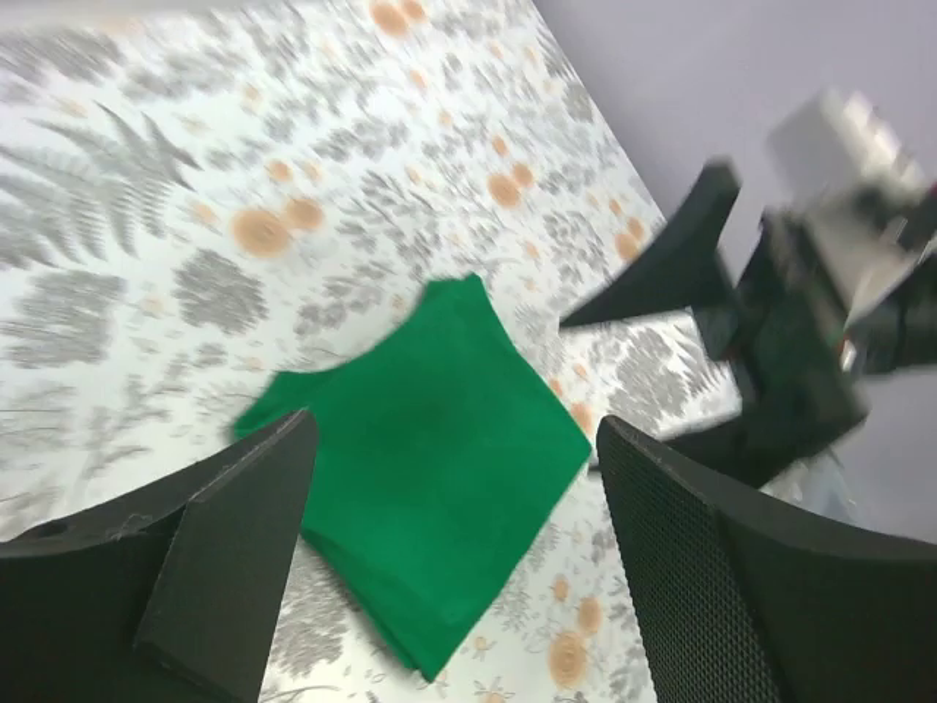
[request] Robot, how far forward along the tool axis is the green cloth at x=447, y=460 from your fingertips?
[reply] 139 mm.
